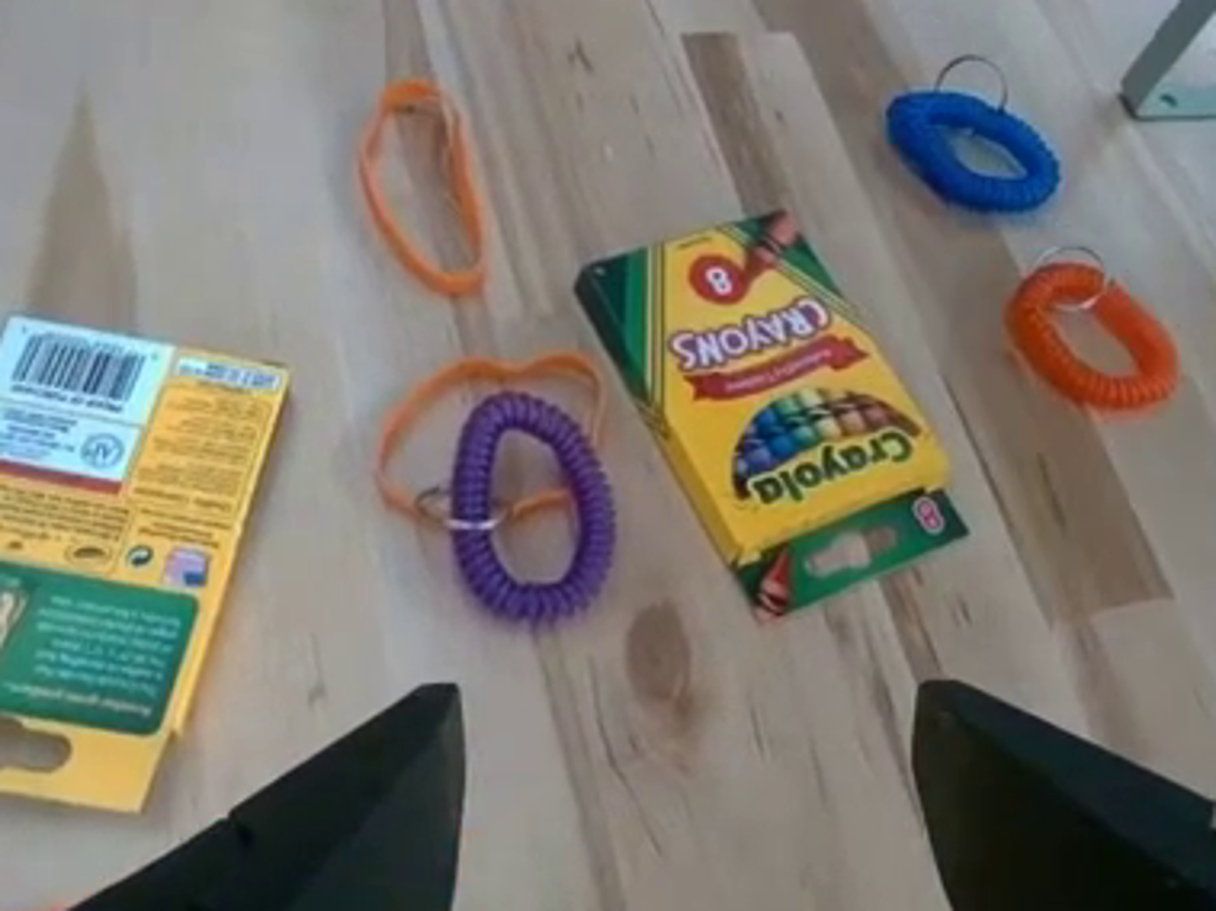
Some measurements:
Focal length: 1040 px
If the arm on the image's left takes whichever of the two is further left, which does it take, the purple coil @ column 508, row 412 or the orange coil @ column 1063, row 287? The purple coil
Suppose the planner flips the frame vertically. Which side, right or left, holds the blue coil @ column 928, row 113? Right
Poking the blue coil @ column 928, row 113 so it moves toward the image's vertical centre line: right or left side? Right
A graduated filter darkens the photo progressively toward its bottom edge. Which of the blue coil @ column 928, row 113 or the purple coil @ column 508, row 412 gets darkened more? The purple coil
